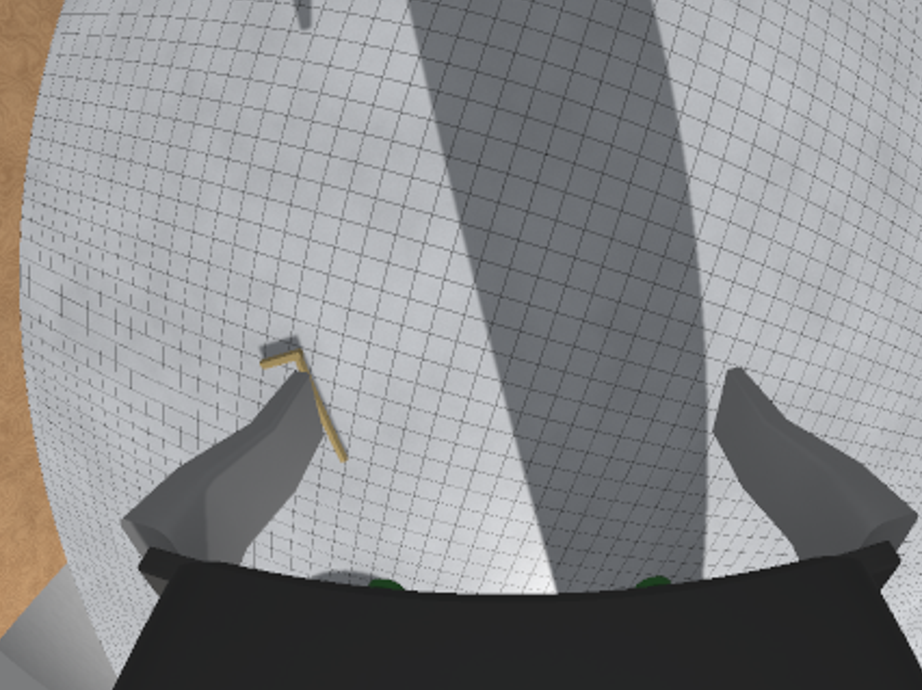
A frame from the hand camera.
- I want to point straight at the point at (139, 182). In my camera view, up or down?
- up
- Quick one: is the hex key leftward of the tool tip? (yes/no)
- yes
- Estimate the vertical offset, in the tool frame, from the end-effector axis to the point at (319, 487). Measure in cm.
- down: 9.8 cm
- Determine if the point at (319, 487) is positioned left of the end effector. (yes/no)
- yes
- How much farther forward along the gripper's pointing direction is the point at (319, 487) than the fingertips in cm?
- 6.4 cm
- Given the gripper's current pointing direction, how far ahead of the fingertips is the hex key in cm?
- 7.1 cm
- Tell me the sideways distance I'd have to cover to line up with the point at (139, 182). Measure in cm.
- left: 17.8 cm
